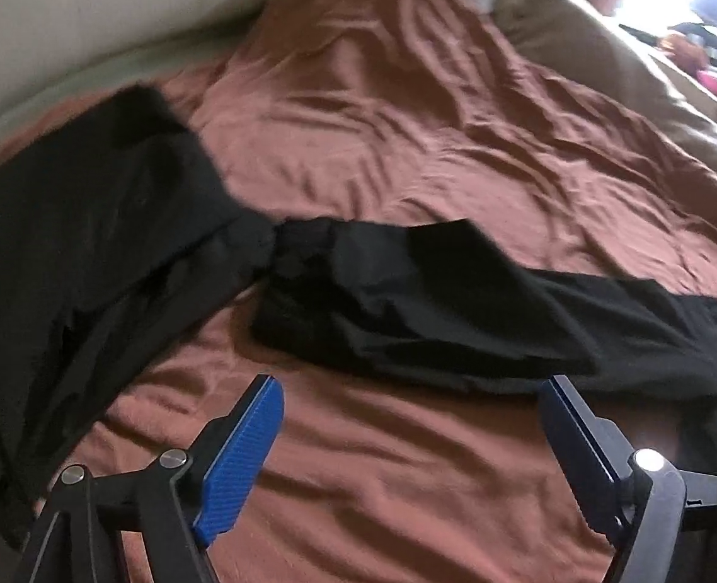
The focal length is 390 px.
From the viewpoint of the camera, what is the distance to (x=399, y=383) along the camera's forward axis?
240 mm

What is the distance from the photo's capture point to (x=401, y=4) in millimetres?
509

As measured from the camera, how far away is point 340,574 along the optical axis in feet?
0.534

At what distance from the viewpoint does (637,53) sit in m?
0.652

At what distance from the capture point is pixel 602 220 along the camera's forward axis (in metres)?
0.430

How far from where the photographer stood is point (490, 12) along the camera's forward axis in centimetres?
68.9

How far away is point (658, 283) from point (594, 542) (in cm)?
30.6

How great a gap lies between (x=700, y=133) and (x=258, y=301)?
1.069 meters

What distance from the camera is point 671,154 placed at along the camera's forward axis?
0.527m

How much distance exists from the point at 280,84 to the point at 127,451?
456 mm

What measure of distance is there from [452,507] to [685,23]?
7.308 ft

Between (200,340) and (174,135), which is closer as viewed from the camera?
(200,340)

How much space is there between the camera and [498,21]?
69.5cm

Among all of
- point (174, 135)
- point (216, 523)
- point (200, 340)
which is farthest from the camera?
point (174, 135)

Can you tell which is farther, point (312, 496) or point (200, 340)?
point (200, 340)

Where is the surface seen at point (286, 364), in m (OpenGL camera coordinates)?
(-0.045, -0.045, -0.236)

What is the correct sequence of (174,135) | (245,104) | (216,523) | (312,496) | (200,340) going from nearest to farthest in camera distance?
(216,523)
(312,496)
(200,340)
(174,135)
(245,104)

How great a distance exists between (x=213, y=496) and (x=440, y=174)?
40.0 cm

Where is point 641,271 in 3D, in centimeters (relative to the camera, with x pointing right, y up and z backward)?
(34.6, 2.1, -38.2)

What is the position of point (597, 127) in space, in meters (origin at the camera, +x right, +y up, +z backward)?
(0.436, 0.304, -0.567)

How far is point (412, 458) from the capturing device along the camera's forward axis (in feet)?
0.692

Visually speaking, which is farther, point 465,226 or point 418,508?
point 465,226

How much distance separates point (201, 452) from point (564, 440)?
3.53 inches
